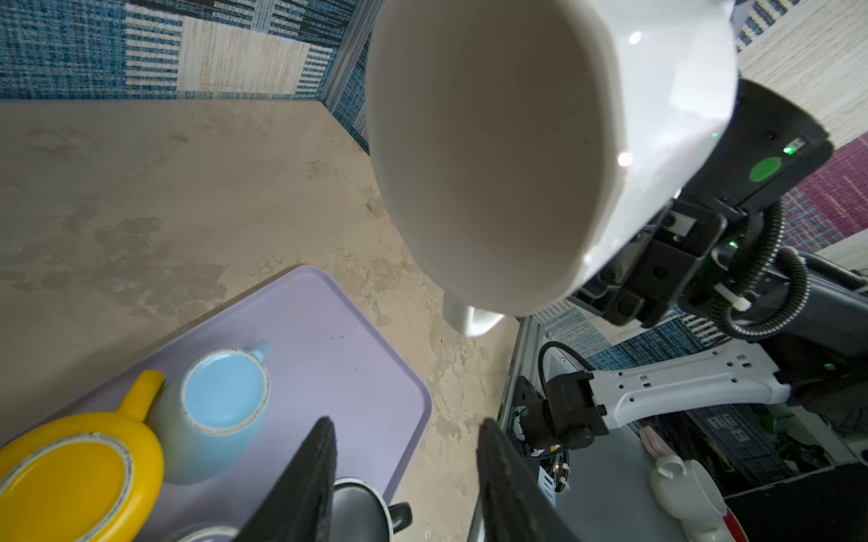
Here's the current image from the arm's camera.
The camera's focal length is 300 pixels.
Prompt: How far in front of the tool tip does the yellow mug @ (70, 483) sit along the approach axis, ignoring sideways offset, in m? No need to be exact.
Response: 0.03 metres

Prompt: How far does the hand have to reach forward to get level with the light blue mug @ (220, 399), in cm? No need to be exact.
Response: 9 centimetres

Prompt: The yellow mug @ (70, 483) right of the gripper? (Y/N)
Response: N

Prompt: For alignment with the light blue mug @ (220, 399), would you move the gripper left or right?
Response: left

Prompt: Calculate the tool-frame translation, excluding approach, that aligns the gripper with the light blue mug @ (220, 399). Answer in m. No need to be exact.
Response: left: 0.14 metres, down: 0.09 metres

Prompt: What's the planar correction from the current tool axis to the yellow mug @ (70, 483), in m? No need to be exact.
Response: left: 0.18 metres, down: 0.08 metres

